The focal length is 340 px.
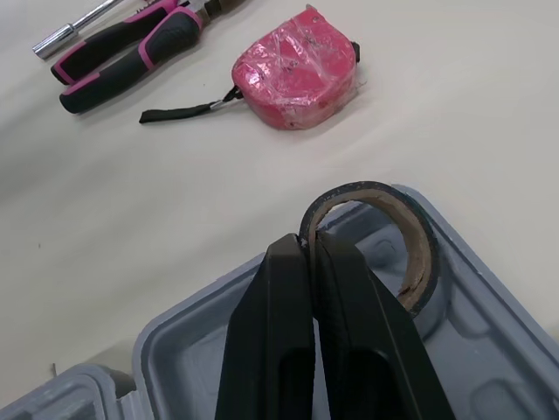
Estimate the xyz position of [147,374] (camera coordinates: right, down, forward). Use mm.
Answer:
(-47, 57, 122)

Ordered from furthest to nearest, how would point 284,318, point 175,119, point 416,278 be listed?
point 175,119
point 416,278
point 284,318

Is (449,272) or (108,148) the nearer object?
(449,272)

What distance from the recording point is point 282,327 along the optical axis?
0.061 m

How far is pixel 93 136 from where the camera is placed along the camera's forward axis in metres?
0.217

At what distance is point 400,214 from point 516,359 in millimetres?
58

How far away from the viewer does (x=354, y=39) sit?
0.199 meters

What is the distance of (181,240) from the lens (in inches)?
6.50

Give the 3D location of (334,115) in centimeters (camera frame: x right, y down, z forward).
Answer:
(2.9, -5.2, 17.8)

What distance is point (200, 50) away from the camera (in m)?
0.224

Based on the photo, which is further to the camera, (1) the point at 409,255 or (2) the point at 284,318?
(1) the point at 409,255

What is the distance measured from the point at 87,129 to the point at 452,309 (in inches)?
9.07

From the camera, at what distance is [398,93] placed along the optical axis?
0.176 meters

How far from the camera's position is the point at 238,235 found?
159 mm

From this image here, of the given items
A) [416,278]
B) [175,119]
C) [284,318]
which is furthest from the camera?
[175,119]

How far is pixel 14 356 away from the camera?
16.3 centimetres

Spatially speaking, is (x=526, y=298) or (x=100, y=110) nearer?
(x=526, y=298)

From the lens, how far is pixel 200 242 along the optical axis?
0.532 feet

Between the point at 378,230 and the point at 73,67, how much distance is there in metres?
0.228

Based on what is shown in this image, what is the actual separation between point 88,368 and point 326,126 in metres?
0.150

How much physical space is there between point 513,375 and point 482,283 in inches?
1.11

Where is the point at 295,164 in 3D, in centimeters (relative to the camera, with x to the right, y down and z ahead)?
(0.8, -2.5, 17.1)

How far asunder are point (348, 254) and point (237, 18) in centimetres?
20.7
